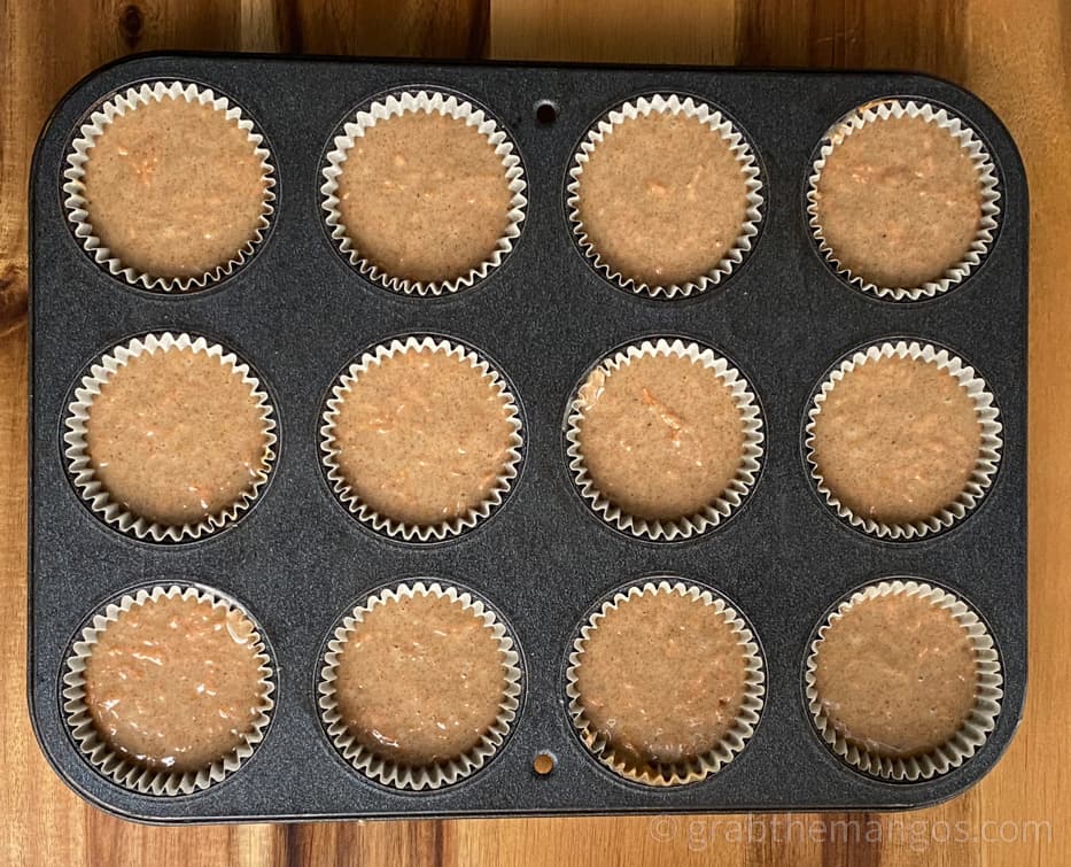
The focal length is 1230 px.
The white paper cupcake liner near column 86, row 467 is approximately 72 mm in width.
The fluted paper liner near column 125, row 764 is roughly 71 mm across.
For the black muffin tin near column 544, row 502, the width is 344 mm.
